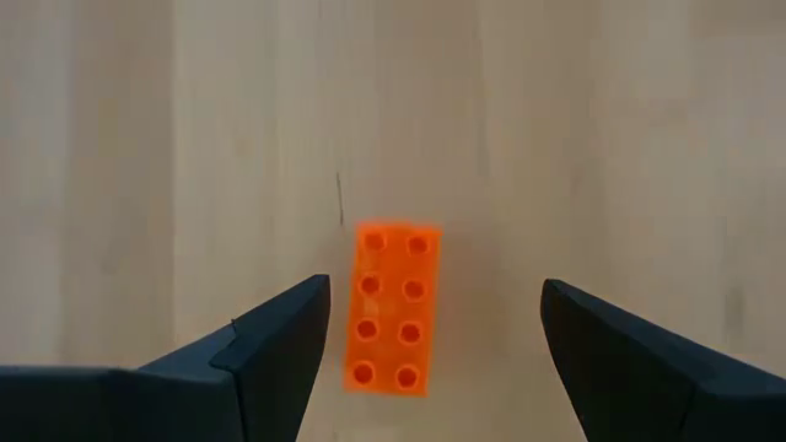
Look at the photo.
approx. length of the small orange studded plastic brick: 0.06 m
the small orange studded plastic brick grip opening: 0.03 m
